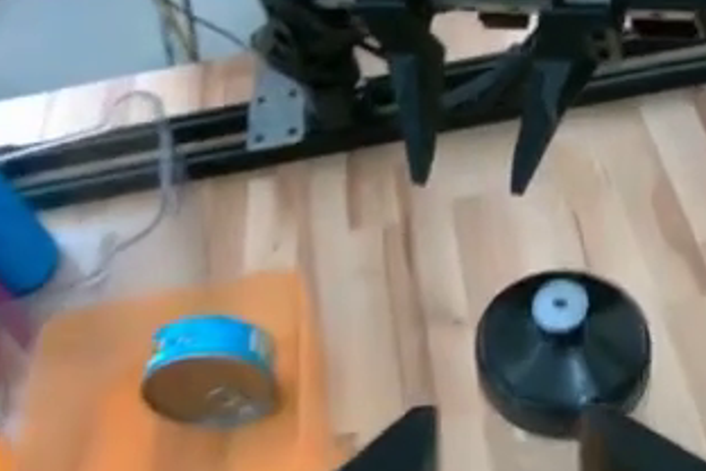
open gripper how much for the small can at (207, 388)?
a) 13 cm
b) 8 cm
b) 8 cm

